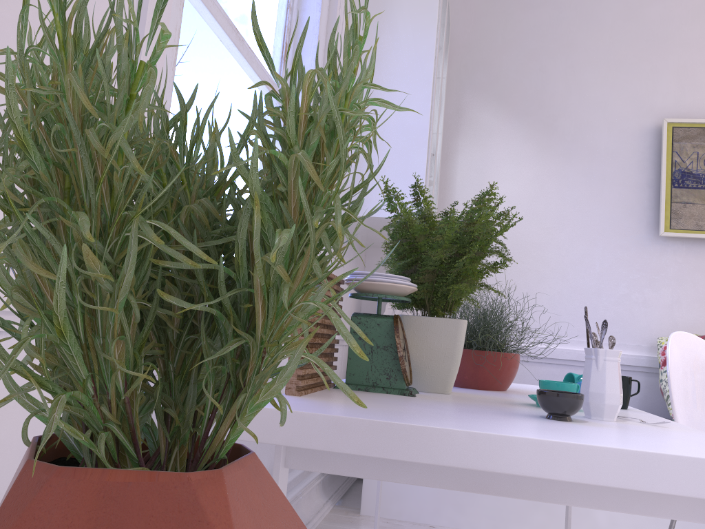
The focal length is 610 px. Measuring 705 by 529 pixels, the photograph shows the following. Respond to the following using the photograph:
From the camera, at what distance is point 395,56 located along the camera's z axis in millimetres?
2606

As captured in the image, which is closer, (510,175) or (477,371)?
(477,371)

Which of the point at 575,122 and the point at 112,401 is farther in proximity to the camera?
the point at 575,122

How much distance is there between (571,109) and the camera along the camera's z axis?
133 inches

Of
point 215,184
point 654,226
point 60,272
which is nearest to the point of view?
point 60,272

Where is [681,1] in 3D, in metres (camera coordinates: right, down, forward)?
(1.81, -1.44, 3.35)

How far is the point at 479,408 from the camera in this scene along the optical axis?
44.5 inches

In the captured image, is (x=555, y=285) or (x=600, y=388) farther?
(x=555, y=285)

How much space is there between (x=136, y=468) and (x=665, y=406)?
3377mm

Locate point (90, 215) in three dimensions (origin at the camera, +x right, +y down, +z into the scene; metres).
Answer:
(-0.09, -0.02, 0.22)

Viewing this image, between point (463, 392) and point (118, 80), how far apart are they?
4.57ft

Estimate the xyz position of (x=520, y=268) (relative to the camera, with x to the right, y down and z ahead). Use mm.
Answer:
(914, 24, 3314)

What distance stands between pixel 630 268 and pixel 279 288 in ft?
10.9

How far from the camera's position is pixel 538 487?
0.87 meters

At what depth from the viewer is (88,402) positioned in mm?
225

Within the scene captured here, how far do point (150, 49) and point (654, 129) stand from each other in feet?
9.79

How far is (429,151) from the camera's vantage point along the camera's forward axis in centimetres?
253

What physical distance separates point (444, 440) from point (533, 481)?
169 millimetres

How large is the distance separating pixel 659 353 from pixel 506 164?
1.25 meters

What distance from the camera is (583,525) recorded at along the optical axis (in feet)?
7.90

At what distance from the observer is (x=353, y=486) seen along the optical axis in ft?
10.3

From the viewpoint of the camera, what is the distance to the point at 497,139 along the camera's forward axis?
3433 mm

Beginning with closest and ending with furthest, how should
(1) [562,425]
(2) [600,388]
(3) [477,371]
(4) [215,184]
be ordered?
(4) [215,184] < (1) [562,425] < (2) [600,388] < (3) [477,371]
